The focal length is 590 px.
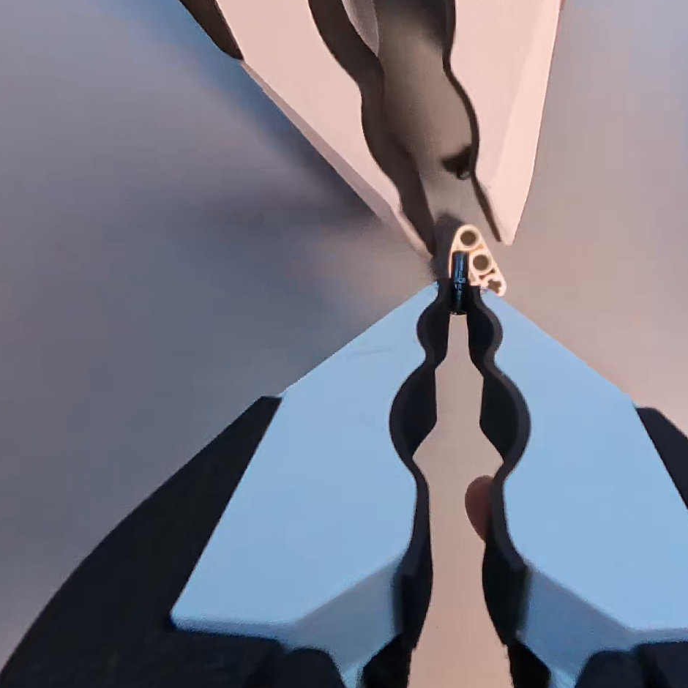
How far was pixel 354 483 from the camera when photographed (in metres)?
0.082

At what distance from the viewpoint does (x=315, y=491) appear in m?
0.082

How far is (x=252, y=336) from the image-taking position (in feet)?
0.636

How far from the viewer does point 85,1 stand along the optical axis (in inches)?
7.75

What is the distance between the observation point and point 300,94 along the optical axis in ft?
0.431

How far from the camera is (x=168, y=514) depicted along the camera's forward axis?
82 millimetres

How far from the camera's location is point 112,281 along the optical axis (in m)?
0.203

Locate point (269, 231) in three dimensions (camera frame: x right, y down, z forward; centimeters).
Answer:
(-2.0, -3.5, 19.0)

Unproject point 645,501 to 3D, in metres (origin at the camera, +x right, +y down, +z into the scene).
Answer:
(0.040, 0.021, 0.071)

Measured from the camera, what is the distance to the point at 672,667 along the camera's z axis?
5.4 cm
